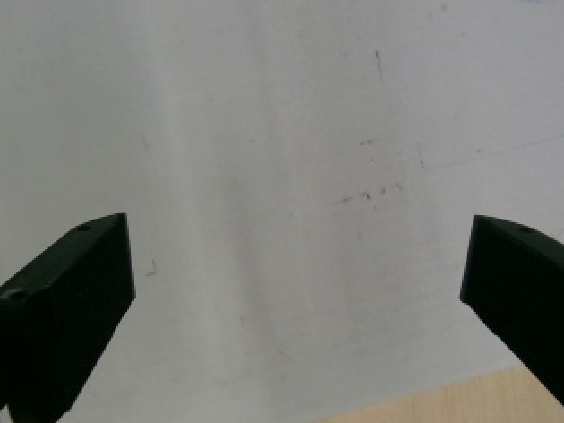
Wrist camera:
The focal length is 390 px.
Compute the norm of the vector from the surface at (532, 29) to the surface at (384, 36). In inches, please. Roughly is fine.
Roughly 3 inches in a straight line.
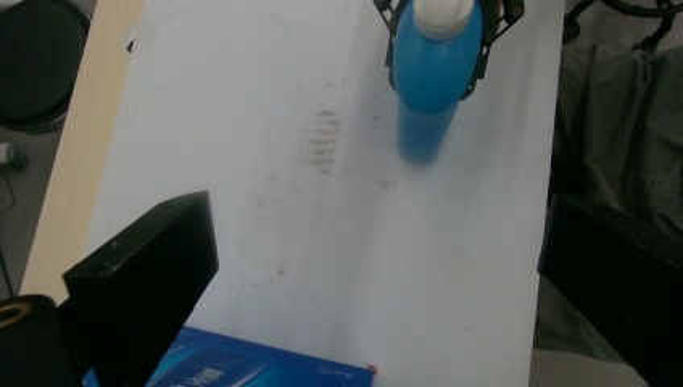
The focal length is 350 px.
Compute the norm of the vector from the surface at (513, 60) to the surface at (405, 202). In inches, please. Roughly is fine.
Roughly 8 inches in a straight line.
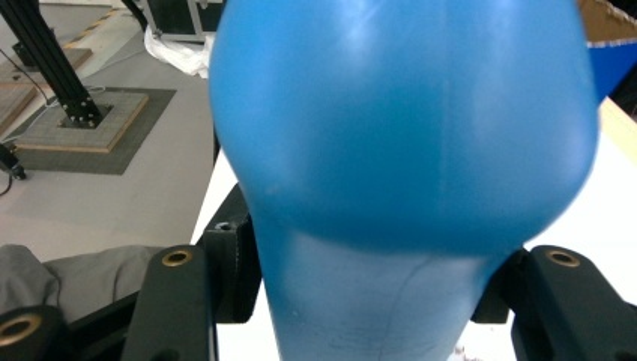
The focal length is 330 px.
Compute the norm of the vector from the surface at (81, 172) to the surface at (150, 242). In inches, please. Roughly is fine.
Roughly 20 inches in a straight line.
